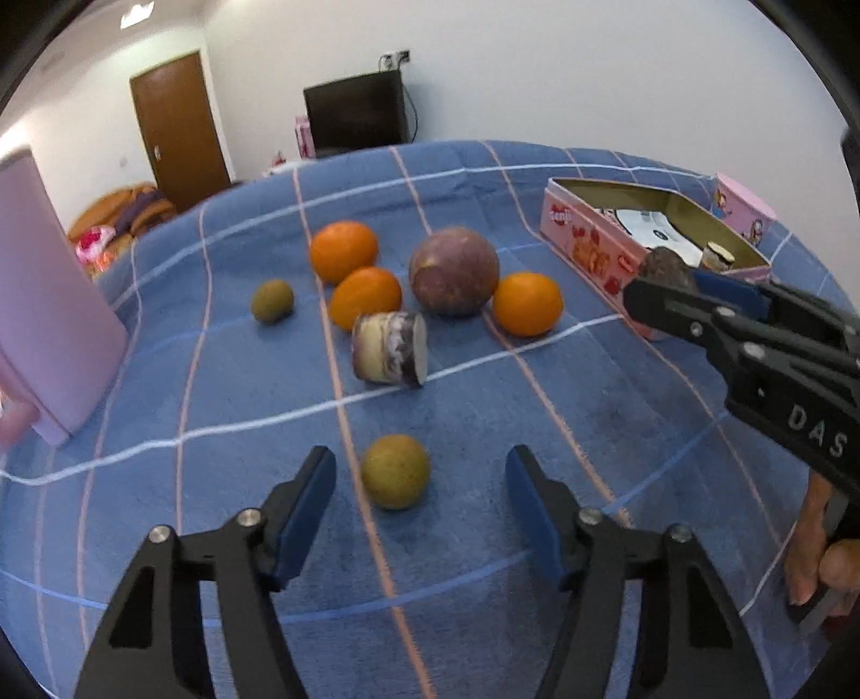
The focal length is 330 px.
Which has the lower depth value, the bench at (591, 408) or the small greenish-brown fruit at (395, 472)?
the small greenish-brown fruit
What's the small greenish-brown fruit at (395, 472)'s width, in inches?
1.0 in
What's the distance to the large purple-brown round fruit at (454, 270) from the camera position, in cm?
15.5 cm
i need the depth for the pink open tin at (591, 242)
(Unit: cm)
19.3 cm
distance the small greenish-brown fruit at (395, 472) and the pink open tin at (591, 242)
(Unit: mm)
195 mm
